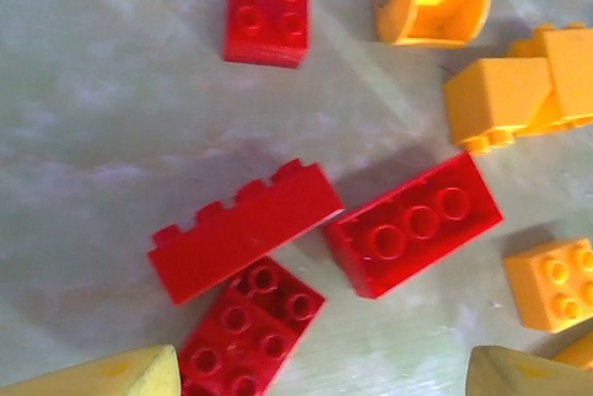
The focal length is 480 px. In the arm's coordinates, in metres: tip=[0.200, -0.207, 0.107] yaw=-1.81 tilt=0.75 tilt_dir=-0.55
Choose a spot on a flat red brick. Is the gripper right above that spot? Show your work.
Flat red brick: pixel (237, 356)
Going straight down, the gripper lands at: (262, 315)
Offset right in the image: about -0.007 m
Offset up in the image: about -0.013 m
Image right, in the arm's axes = (cos(yaw), sin(yaw)) = (cos(-1.81), sin(-1.81)) = (-0.237, -0.972)
Image up, in the arm's axes = (-sin(yaw), cos(yaw)) = (0.972, -0.237)
Move = offset right * image right + offset up * image up = -0.007 * (-0.237, -0.972) + (-0.013) * (0.972, -0.237) = (-0.011, 0.010) m
Goal = tip + move = (0.200, -0.207) + (-0.011, 0.010) = (0.189, -0.197) m
Length of the move = sqrt((-0.011)^2 + 0.010^2) = 0.015 m
Lined up (within 0.02 m)? 0.015 < 0.02, so yes
